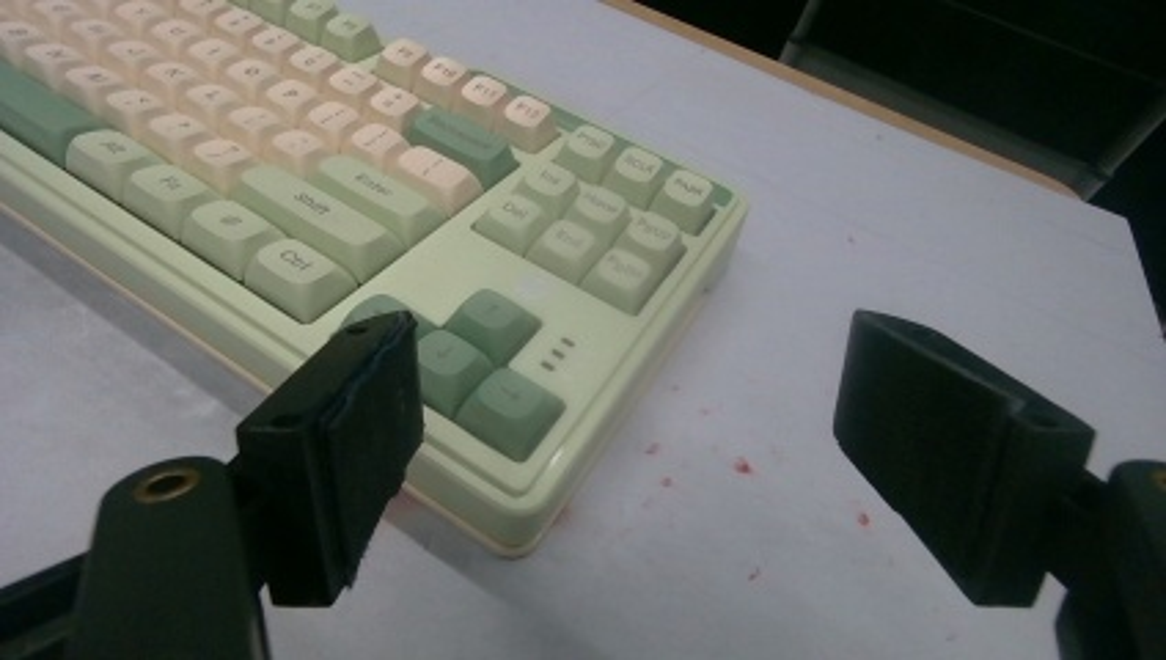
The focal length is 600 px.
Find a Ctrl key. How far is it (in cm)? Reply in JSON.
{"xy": [292, 276], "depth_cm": 14.9}
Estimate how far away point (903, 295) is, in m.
0.258
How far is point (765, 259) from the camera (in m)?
0.253
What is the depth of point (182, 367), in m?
0.157
